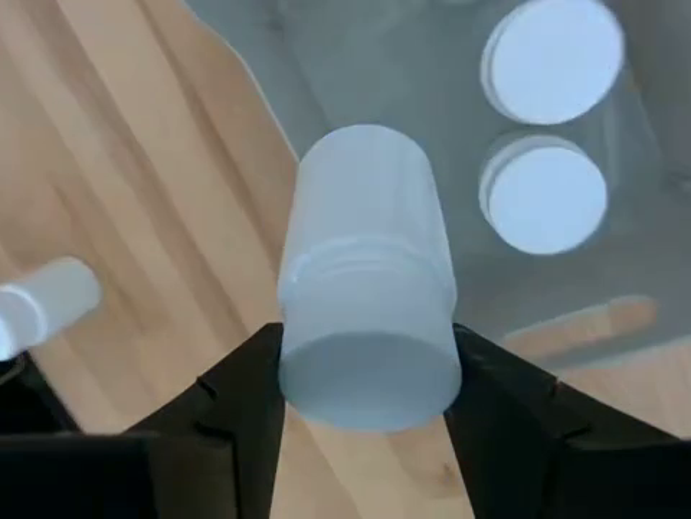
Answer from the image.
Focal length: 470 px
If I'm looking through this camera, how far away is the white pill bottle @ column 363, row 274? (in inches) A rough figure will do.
Roughly 3 inches from the viewpoint.
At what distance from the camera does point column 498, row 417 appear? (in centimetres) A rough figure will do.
It's about 8 centimetres away.
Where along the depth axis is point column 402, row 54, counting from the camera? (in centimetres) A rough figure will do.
Maybe 22 centimetres.
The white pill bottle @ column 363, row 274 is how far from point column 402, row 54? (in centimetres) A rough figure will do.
I get 16 centimetres.
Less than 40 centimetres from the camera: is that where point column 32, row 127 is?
Yes.
